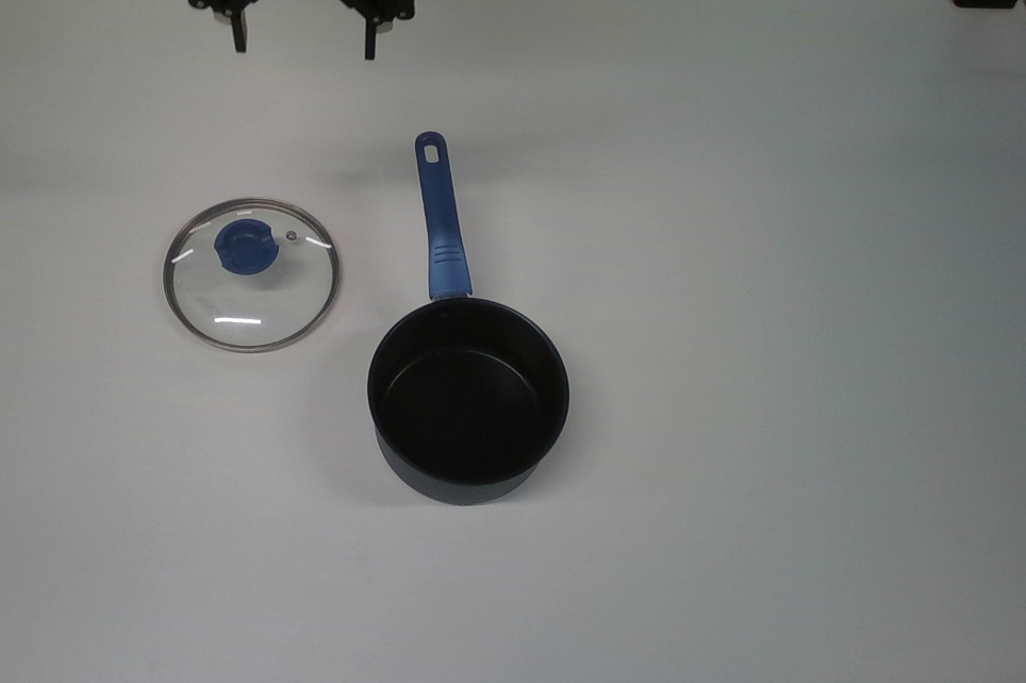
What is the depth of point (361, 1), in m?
0.633
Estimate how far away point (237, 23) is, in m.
0.660
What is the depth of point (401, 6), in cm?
64.3
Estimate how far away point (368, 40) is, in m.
0.674
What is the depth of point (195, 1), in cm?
63.9
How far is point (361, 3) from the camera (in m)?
0.636
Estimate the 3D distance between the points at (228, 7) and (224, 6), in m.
0.003
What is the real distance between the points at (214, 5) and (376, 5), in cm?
11.1
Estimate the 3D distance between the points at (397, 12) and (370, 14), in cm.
1.8
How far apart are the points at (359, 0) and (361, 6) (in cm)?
1.2
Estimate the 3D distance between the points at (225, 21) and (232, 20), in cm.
1.0
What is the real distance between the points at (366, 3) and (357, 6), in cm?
0.7
